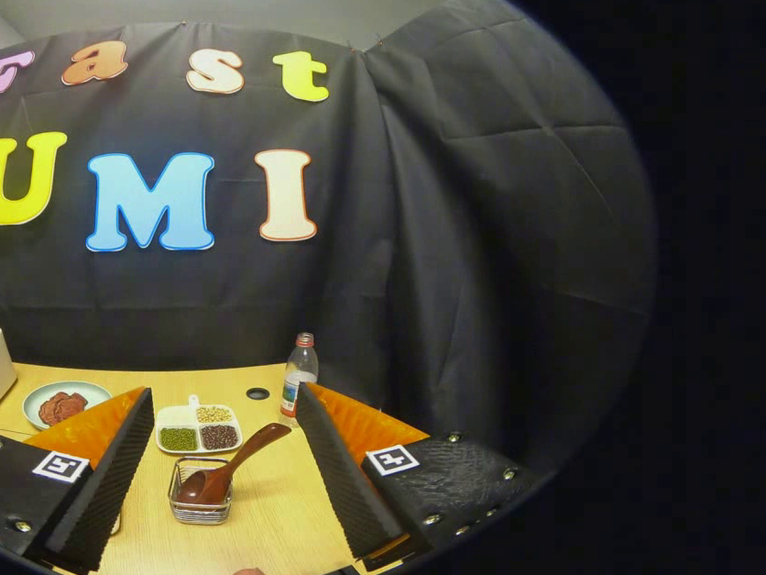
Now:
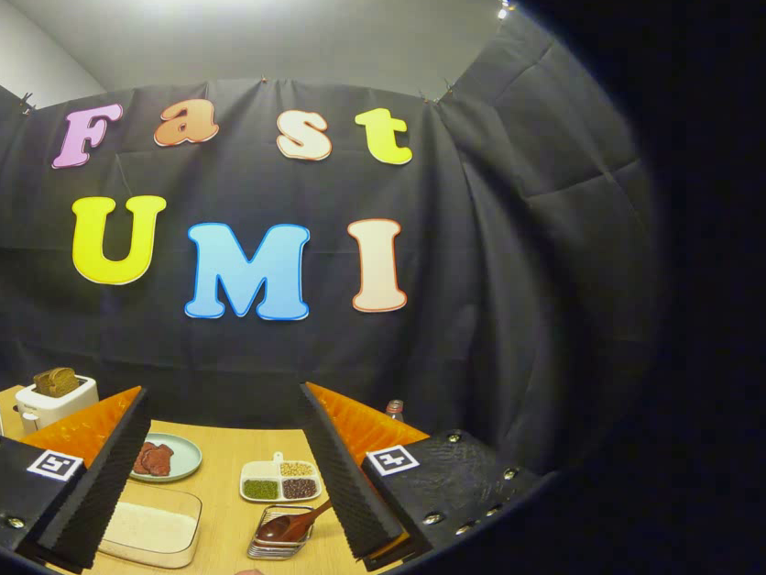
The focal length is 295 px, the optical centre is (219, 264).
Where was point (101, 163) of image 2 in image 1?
[6, 107]
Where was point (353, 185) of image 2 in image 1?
[263, 118]
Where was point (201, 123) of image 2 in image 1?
[110, 61]
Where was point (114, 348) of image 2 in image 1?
[19, 293]
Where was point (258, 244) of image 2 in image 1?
[160, 172]
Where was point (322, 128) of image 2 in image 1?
[235, 65]
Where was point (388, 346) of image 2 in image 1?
[299, 278]
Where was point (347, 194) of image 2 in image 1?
[256, 126]
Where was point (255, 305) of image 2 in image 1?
[158, 235]
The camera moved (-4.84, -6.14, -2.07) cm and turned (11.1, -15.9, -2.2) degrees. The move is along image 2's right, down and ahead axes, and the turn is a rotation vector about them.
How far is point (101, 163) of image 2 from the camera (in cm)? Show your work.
Same point in image 1: (6, 107)
Lens distortion: too large to triangulate
Depth: about 91.7 cm
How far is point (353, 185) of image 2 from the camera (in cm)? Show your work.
Same point in image 1: (263, 118)
Lens distortion: too large to triangulate
Depth: about 83.7 cm
